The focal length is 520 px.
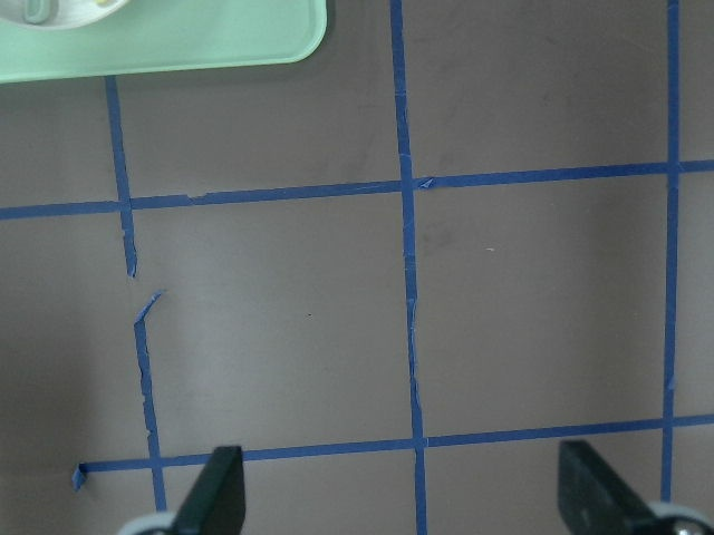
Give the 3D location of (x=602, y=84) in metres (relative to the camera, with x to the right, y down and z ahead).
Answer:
(0.209, -0.159, 0.442)

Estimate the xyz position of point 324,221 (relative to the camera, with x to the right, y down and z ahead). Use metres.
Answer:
(-0.030, -0.042, 0.452)

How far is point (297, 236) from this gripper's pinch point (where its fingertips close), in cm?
31.2

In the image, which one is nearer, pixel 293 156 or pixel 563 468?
pixel 563 468

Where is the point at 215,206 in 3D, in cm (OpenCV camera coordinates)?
(-12.3, -5.4, 44.7)

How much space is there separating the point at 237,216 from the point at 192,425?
19.6cm

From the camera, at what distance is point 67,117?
433mm

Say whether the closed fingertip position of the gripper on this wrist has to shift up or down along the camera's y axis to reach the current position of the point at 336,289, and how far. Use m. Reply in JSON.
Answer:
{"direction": "up", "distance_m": 0.040}

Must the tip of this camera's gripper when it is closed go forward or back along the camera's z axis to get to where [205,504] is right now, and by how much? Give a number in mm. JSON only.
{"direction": "back", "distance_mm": 46}

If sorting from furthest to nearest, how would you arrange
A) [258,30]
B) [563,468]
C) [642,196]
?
1. [642,196]
2. [258,30]
3. [563,468]

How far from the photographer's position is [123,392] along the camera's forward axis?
0.467 metres

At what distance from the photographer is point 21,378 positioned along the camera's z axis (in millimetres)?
462

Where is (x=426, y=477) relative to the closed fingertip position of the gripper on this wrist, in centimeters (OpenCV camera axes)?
(5.2, 13.9, 32.8)

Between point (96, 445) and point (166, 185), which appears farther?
point (96, 445)

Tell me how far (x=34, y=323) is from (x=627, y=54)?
1.855 ft

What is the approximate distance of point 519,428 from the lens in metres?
0.484

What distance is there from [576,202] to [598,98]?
90mm

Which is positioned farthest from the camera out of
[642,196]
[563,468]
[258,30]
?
[642,196]

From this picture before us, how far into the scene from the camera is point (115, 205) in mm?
444

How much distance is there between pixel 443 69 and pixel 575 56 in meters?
0.113

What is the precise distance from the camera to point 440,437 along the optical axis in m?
0.483

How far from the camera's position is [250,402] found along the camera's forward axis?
472mm

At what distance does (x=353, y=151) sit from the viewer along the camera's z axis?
44.4 cm

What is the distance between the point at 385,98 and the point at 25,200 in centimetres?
32.0

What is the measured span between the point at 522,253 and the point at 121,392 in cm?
38.2

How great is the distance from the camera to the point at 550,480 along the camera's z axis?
1.616 feet
